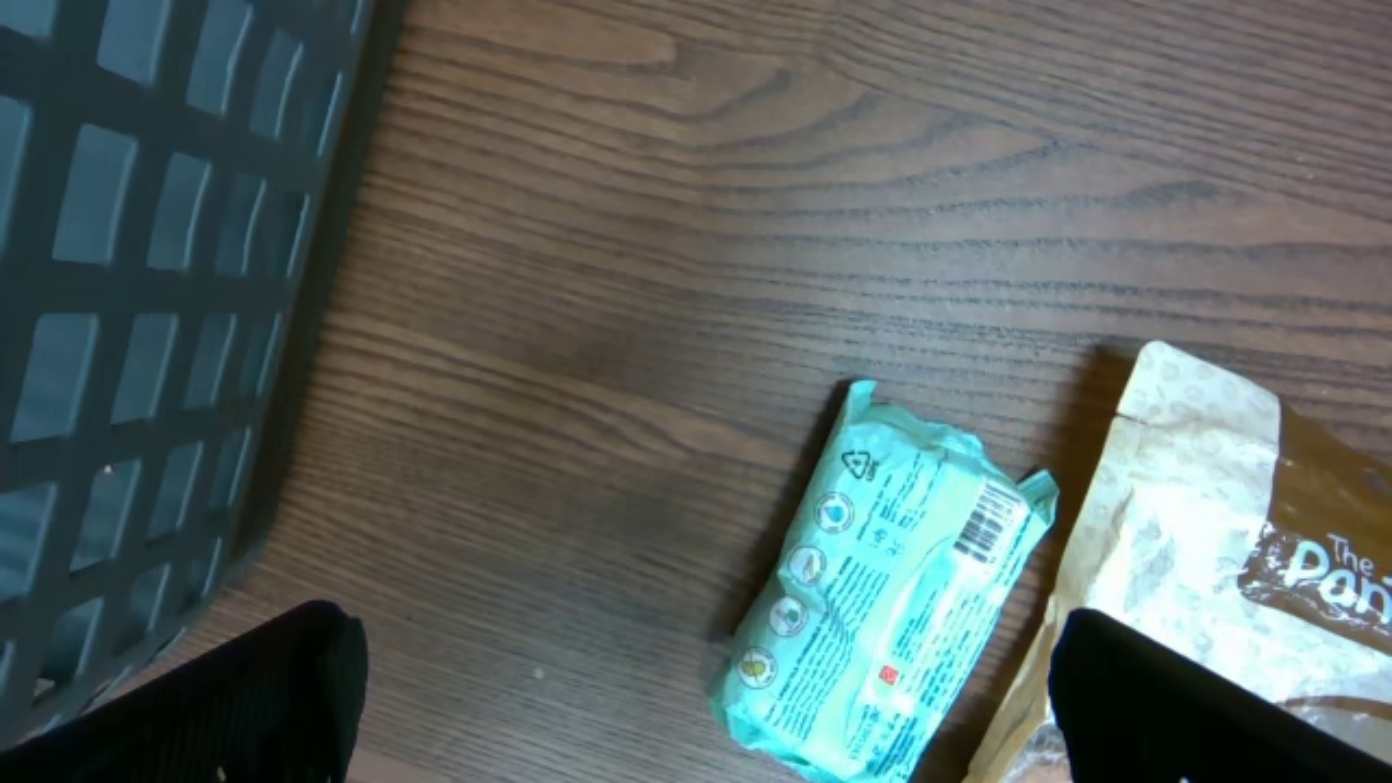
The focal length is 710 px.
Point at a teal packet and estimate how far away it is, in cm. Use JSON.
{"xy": [862, 634], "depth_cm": 22.8}
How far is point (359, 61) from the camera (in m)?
0.217
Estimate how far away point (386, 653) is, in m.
0.267
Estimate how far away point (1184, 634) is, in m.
0.208
